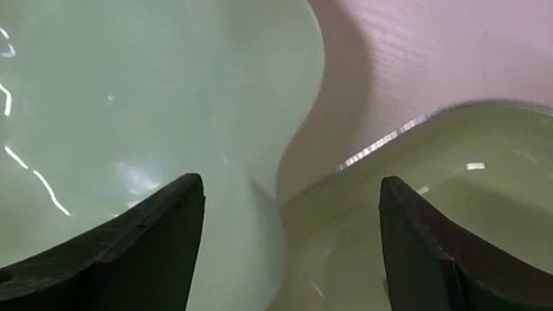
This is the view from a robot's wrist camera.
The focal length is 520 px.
- Because of the green plate near (x=519, y=174), which side of the frame is the risky lane, left or right?
- right
- Where would the green plate near (x=519, y=174) land, top or bottom, once the image is given a quarter-turn clockwise?
- bottom
